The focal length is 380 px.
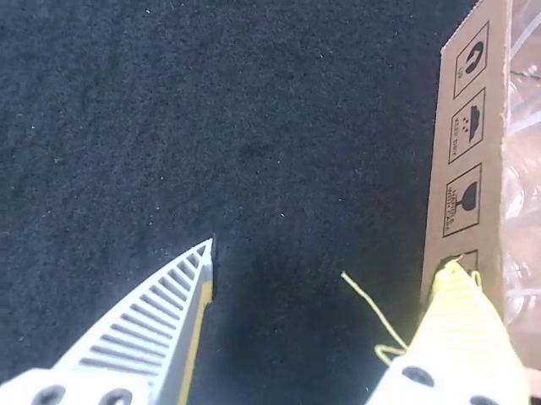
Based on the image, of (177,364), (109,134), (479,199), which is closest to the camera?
(177,364)

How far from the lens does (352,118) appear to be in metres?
0.174

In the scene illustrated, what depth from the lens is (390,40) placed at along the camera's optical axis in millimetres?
188

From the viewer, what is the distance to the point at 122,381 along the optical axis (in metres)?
0.073

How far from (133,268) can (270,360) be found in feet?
0.203

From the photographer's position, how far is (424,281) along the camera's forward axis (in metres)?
0.152

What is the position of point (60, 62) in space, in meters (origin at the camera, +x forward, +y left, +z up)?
(0.169, 0.088, 0.059)

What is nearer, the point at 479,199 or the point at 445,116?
the point at 479,199

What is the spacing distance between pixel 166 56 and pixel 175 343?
13.2 centimetres

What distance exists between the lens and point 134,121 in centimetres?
16.4

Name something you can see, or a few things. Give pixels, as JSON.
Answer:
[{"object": "loose yellow thread", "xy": [377, 311]}]

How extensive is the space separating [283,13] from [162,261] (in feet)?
0.428

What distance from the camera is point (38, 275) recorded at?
14.4cm

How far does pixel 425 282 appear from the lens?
0.496ft

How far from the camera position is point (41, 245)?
5.78 inches

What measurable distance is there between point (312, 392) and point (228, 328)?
0.124ft

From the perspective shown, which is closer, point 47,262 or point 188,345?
point 188,345

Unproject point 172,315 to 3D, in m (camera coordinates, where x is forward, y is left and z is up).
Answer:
(0.097, 0.022, -0.030)
